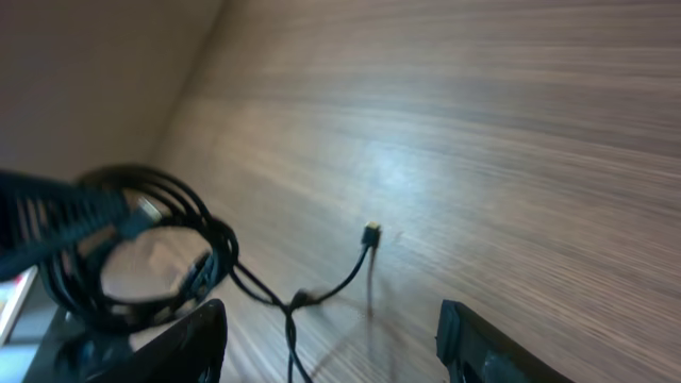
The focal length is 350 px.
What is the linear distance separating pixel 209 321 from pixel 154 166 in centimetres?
86.7

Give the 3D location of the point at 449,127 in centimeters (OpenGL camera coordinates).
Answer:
(12.6, 7.1, -38.6)

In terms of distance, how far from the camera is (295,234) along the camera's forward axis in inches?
19.02

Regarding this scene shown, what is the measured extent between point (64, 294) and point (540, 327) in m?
0.343

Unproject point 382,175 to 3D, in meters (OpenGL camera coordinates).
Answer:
(0.056, 0.019, -0.423)

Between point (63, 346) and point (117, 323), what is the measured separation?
2.270 m

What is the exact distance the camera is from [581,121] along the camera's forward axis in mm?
307

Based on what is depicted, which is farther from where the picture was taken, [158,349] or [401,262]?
[401,262]

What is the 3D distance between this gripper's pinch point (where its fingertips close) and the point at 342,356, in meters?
0.328

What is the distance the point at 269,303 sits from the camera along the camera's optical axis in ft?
1.562

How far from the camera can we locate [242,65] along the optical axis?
2.346ft

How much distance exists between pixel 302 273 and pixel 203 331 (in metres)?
0.386

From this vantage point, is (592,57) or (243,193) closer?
(592,57)

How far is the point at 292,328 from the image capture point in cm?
44.0

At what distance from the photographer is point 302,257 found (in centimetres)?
46.3

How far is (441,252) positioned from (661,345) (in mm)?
171

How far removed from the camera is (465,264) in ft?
1.096

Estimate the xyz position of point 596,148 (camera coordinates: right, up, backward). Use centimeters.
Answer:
(22.4, 3.7, -29.5)

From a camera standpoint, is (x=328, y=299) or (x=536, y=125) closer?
(x=536, y=125)

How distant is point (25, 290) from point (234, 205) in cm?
173.5

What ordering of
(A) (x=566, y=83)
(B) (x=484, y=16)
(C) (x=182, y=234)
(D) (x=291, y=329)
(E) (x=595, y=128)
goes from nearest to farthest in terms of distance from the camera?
1. (E) (x=595, y=128)
2. (A) (x=566, y=83)
3. (B) (x=484, y=16)
4. (D) (x=291, y=329)
5. (C) (x=182, y=234)

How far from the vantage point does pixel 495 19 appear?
0.388m

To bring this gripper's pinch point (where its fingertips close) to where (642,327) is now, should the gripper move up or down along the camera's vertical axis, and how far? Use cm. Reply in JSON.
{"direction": "down", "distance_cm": 6.4}

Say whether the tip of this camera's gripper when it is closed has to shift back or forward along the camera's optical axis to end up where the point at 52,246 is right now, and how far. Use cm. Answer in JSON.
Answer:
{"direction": "forward", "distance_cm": 9.2}

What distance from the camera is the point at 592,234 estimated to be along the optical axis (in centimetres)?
28.0

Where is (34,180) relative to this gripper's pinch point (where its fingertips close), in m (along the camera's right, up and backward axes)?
(-0.165, 0.041, -0.092)

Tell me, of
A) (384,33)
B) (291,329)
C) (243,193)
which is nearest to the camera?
(291,329)
